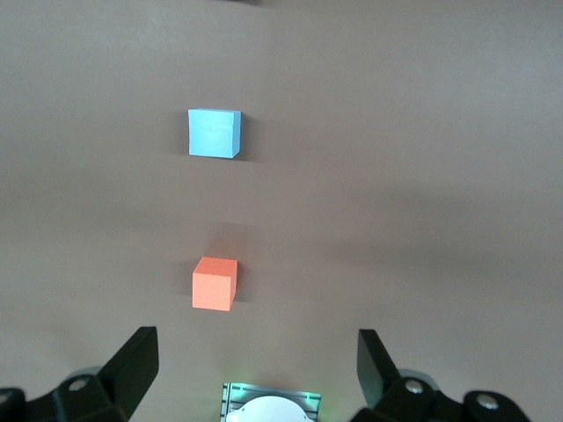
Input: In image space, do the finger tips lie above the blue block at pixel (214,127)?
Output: no
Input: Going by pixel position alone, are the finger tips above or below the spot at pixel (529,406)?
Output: above
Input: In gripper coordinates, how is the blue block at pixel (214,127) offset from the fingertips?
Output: left by 79mm, up by 138mm, forward by 306mm
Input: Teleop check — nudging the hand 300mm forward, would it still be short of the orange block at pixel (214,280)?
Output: yes
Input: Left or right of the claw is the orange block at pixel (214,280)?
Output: left
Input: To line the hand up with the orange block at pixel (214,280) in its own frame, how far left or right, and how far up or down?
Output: left by 94mm, down by 89mm
